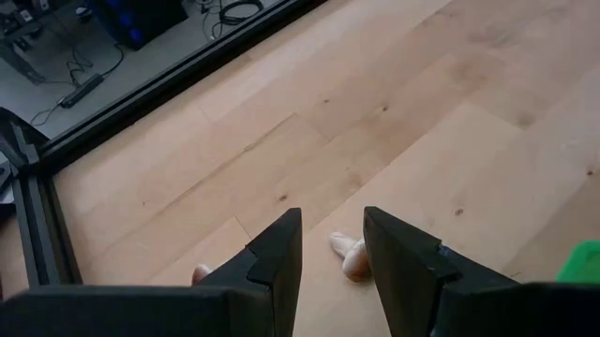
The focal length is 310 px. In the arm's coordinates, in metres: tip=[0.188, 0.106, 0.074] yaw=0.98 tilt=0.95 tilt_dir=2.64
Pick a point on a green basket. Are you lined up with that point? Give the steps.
Green basket: pixel (579, 271)
Going straight down, the gripper lands at: (340, 285)
Gap right in the image ≈ 0.093 m
Gap up in the image ≈ -0.012 m (measured in the arm's xy plane; from this camera angle, the point appears above the landing spot)
Image right, in the arm's axes = (cos(yaw), sin(yaw)) = (cos(0.98), sin(0.98)) = (0.557, 0.830)
Image up, in the arm's axes = (-sin(yaw), cos(yaw)) = (-0.830, 0.557)
Move = gap right × image right + gap up × image up = 0.093 × (0.557, 0.830) + (-0.012) × (-0.830, 0.557) = (0.062, 0.071) m
Goal = tip + move = (0.188, 0.106) + (0.062, 0.071) = (0.250, 0.177) m
Length of the move = √(0.062² + 0.071²) = 0.094 m
Lined up (within 0.02 m)? 0.094 ≥ 0.02, so no
